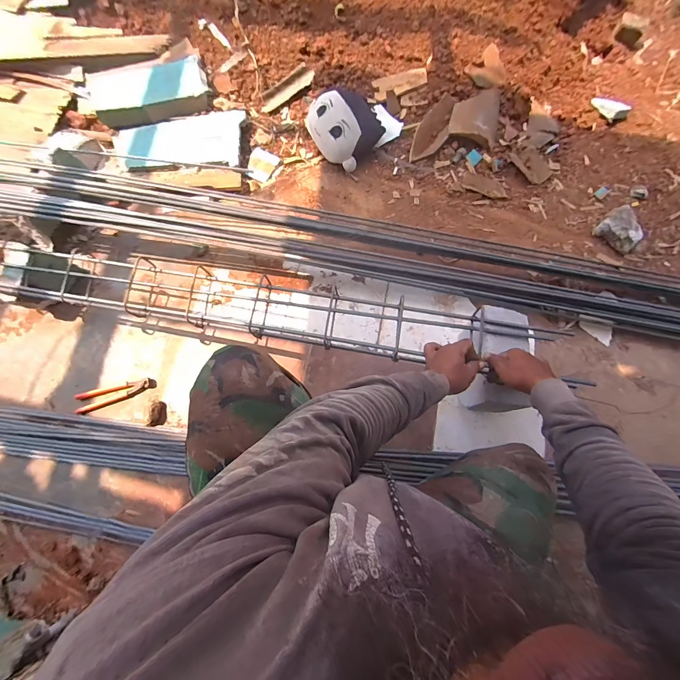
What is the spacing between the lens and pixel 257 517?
0.190 metres

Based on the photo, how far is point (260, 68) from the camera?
124.9 cm

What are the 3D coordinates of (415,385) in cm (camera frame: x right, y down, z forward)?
(12.4, 7.5, 49.3)

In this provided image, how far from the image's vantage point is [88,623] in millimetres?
135

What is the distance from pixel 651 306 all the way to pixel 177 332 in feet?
5.141

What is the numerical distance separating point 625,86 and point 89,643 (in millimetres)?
1949

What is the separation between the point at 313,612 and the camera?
5.70 inches

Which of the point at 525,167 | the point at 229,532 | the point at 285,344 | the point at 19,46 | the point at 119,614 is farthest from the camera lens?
the point at 19,46

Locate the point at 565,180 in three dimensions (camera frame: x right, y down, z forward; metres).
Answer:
(0.815, -0.576, 1.082)

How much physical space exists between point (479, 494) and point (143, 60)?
1.991 meters

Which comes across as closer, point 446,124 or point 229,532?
point 229,532

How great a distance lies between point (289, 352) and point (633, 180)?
4.415ft

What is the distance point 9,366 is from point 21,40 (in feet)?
4.683

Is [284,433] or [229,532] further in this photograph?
[284,433]

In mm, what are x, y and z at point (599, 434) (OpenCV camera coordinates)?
(383, 139, 443)

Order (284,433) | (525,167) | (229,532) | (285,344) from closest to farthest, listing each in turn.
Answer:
(229,532) → (284,433) → (285,344) → (525,167)

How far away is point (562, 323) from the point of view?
0.971m

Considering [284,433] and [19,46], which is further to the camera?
[19,46]

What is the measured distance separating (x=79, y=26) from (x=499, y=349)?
218.4cm

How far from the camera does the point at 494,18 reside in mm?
1121

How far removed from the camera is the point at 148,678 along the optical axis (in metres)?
0.114

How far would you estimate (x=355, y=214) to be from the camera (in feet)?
3.567

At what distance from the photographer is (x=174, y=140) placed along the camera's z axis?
1.135 metres
